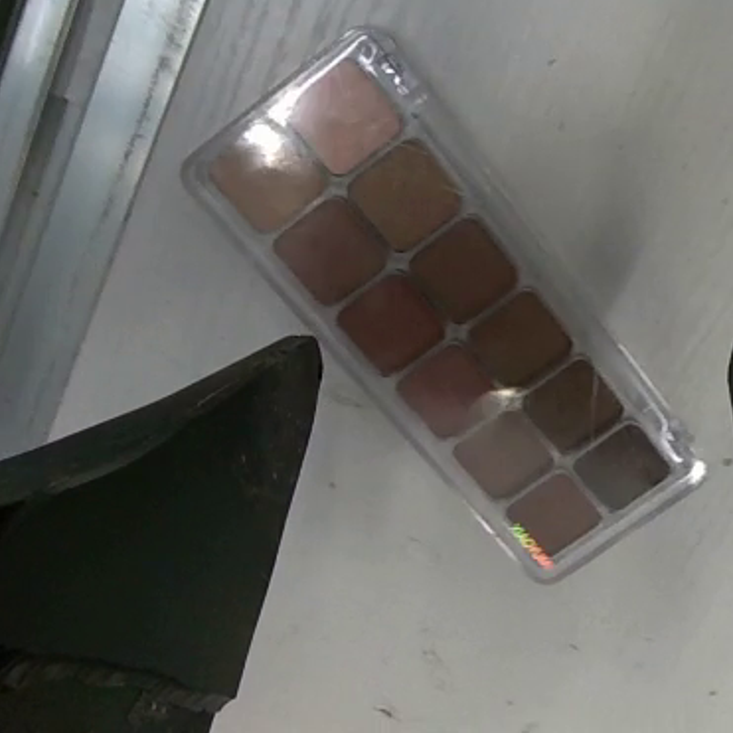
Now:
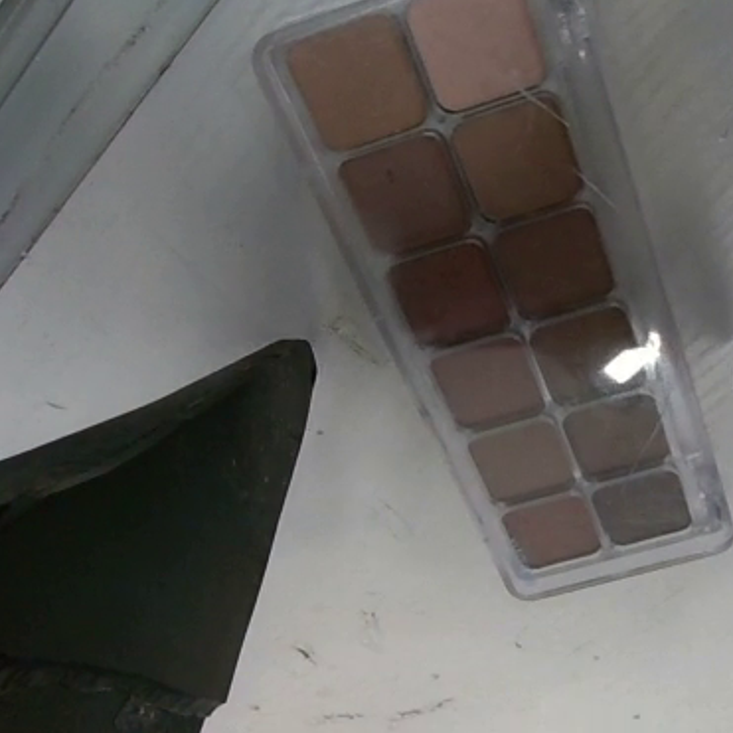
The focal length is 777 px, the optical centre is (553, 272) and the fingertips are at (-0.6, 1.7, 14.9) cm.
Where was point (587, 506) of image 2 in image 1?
[574, 480]
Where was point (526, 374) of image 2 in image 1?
[476, 372]
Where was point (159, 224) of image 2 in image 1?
[153, 340]
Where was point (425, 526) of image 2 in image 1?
[450, 548]
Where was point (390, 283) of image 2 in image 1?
[341, 327]
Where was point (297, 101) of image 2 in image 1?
[225, 204]
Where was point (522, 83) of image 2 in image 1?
[387, 136]
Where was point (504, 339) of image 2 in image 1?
[447, 346]
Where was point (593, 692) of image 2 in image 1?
[655, 672]
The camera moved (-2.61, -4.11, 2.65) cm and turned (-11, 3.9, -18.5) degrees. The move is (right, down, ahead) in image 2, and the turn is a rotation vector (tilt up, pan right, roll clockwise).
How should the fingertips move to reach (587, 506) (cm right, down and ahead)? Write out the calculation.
In image 1: (574, 480)
Lens distortion: small
With the camera's turn undone = (574, 480) rotated by (11, -3.9, 18.5) degrees = (480, 317)
Shift in y = 317 - 506 = -189 px
Pixels from centre = 317 - 272 = 45 px
Depth = (focal length * move down - pixels from centre * move ahead) / shift = (777 * (-4.11) - 45 * 2.65) / (-189) = (-3193.47 - 119.25) / (-189) = -3312.72 / (-189) = 17.5 cm
Right of the camera = (x - centre x) * depth / focal length = (587 - 553) * 17.5 / 777 = 0.8 cm
Down from the camera = (y - centre y) * depth / focal length = (506 - 272) * 17.5 / 777 = 5.3 cm
Offset = (right, down, depth) - fingertips = (0.8, 5.3, 17.5) - (-0.6, 1.7, 14.9) = (1.4, 3.6, 2.6) cm
Between the fingers? no
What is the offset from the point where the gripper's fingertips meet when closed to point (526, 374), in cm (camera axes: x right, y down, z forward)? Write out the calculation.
In image 1: (476, 372)
Lens distortion: small
With the camera's turn undone = (476, 372) rotated by (11, -3.9, 18.5) degrees = (419, 187)
Shift in y = 187 - 374 = -187 px
Pixels from centre = 187 - 272 = -85 px
Depth = (focal length * move down - pixels from centre * move ahead) / shift = (777 * (-4.11) - (-85) * 2.65) / (-187) = (-3193.47 - (-225.25)) / (-187) = -2968.22 / (-187) = 15.9 cm
Right of the camera = (x - centre x) * depth / focal length = (526 - 553) * 15.9 / 777 = -0.6 cm
Down from the camera = (y - centre y) * depth / focal length = (374 - 272) * 15.9 / 777 = 2.1 cm
Offset = (right, down, depth) - fingertips = (-0.6, 2.1, 15.9) - (-0.6, 1.7, 14.9) = (0.0, 0.4, 1.0) cm
Between the fingers? yes
